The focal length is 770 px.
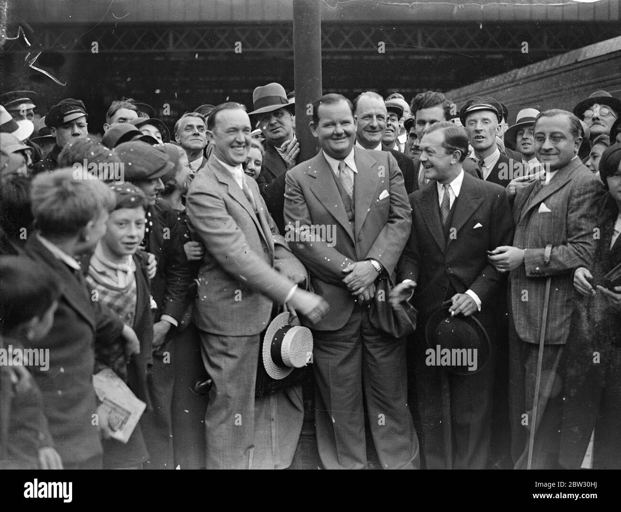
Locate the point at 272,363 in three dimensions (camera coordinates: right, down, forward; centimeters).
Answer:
(-22, 62, 445)

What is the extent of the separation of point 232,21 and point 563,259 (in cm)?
249

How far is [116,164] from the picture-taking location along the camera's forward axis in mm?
4086

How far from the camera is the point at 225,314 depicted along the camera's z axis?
14.3 ft

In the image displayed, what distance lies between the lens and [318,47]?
15.3 ft

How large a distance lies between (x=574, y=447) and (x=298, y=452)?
1626 mm

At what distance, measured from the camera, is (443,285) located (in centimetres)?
458

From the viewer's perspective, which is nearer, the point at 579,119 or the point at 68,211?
the point at 68,211

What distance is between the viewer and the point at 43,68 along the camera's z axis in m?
4.52

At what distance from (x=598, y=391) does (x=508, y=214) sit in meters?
1.15

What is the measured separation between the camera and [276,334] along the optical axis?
175 inches

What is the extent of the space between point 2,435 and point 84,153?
1517 millimetres

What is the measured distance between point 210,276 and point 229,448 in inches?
38.4

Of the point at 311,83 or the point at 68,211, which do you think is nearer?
the point at 68,211

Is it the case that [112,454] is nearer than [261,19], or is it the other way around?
[112,454]

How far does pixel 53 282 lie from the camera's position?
359cm

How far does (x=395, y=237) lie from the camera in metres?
4.57

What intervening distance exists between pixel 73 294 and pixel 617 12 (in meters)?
3.65

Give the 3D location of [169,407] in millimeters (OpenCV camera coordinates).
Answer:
(-799, 858, 4363)

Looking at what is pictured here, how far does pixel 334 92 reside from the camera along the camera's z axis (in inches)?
199

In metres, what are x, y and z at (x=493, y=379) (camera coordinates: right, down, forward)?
(1.10, 0.75, 4.64)
